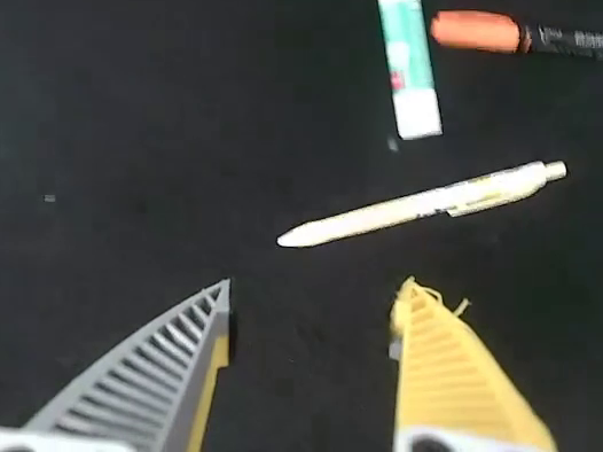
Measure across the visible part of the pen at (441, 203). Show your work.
Physical size ≈ 14.9 cm
Edge pixels: (281, 246), (566, 170)
Apparent size = √((566 - 281)² + (246 - 170)²) = 295 px
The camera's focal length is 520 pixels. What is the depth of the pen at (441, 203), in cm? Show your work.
Depth = focal length · physical size / apparent size = 520 · 14.9 / 295 = 26.3 cm
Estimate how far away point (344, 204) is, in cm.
27.2
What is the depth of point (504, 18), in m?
0.26
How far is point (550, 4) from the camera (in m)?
0.26
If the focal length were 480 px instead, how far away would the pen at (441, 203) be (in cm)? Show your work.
Depth = focal length · physical size / apparent size = 480 · 14.9 / 295 = 24.2 cm
